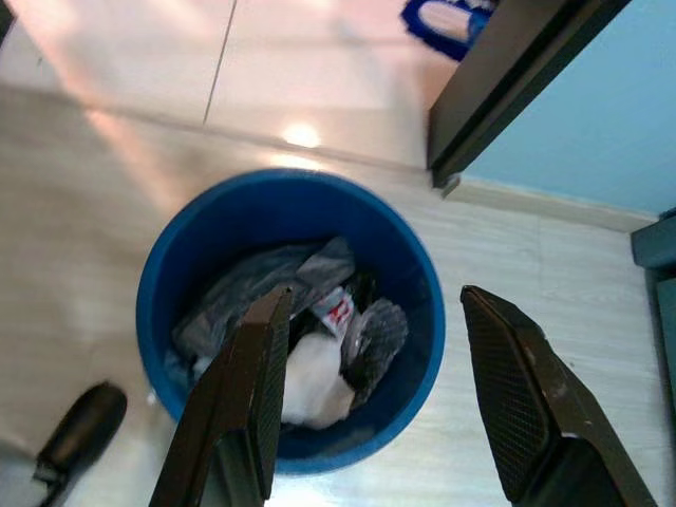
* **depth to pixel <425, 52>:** 89.4 cm
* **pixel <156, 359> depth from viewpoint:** 35.7 cm
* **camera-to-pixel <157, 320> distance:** 37.9 cm
